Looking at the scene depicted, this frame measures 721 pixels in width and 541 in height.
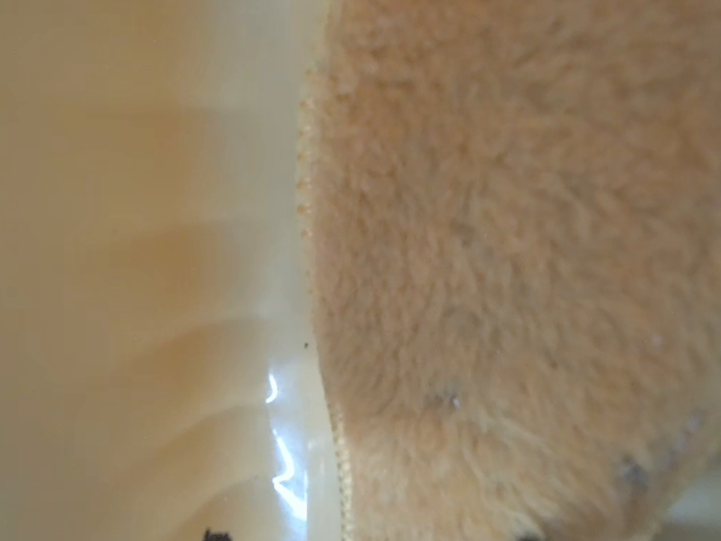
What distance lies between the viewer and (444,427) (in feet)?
0.270

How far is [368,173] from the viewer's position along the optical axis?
79 millimetres

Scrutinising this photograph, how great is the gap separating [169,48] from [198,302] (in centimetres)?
4.6

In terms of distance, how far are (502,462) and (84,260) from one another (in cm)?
7.8

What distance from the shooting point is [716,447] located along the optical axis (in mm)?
71

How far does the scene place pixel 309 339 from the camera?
0.351 feet

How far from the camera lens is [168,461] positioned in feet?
0.345

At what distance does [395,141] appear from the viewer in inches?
3.00

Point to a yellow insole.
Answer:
(548,185)

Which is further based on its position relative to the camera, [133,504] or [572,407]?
[133,504]

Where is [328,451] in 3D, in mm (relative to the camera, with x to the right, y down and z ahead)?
(-8, 41, 114)

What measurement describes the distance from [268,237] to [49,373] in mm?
46

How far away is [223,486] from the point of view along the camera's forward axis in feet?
0.388

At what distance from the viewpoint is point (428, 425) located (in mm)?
83

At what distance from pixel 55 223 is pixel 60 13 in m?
0.030

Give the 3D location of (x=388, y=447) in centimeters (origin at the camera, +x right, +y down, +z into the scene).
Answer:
(0.5, 3.1, 8.8)

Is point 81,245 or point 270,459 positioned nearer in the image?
point 81,245

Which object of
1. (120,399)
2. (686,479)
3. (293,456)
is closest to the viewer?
(686,479)
